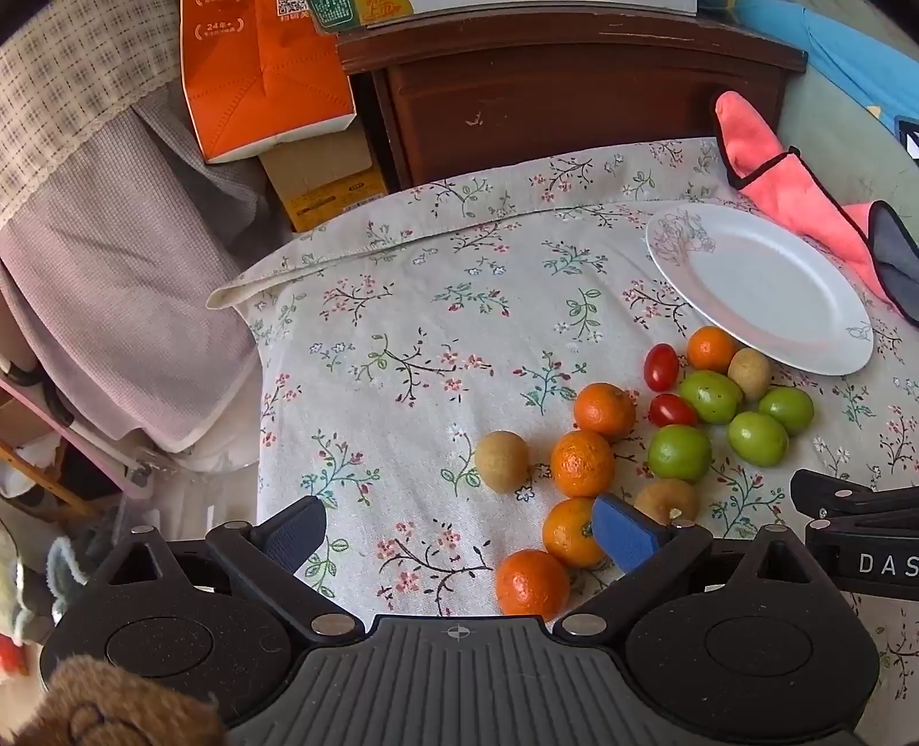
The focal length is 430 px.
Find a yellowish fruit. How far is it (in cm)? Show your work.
Location: (502, 454)
Edges: (501, 431), (501, 493)
Size in the image = 493 - 431 = 62 px
Actual size ≈ 3.0 cm
Depth = focal length × actual size / size in the image = 430 × 3.0 / 62 = 20.8 cm
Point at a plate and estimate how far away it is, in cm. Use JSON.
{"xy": [761, 283], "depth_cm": 26.1}
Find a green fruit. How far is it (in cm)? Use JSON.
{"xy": [681, 449], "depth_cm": 18.0}
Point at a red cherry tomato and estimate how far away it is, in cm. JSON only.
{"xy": [661, 364], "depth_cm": 21.9}
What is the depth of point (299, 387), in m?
0.27
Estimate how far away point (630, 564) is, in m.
0.10
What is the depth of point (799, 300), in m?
0.25
